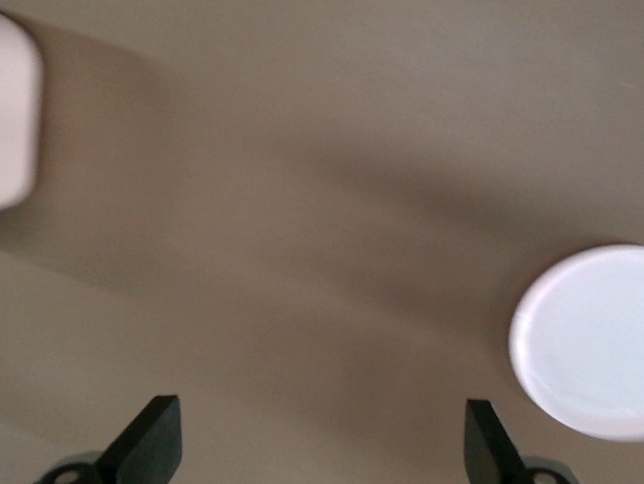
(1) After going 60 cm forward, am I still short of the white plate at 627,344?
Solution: no
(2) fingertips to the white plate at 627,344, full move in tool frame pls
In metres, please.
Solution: You'd move 0.26 m to the right, 0.07 m down and 0.27 m forward.
